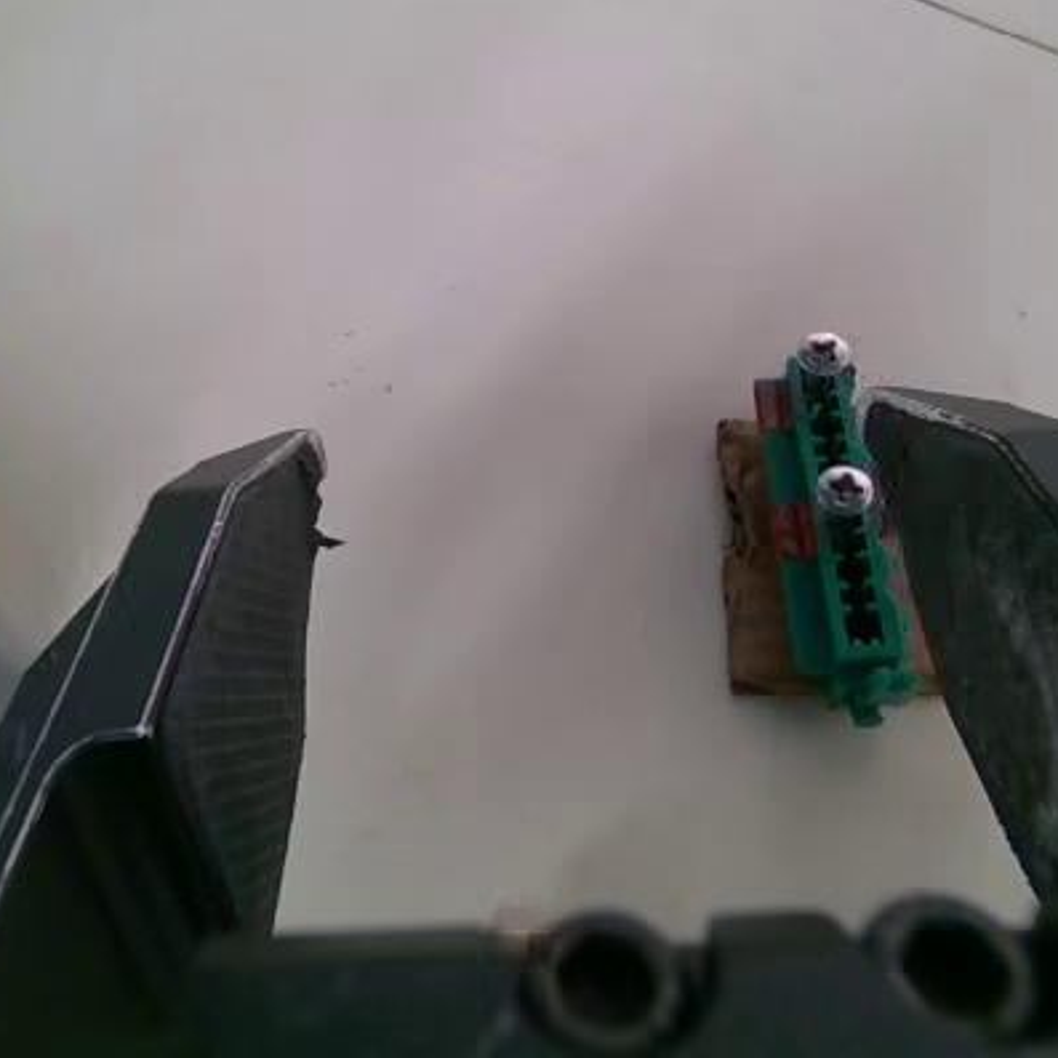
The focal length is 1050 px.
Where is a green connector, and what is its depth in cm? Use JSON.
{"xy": [854, 643], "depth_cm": 11.8}
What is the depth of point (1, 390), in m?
0.167
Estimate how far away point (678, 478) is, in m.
0.146
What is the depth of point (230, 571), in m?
0.075
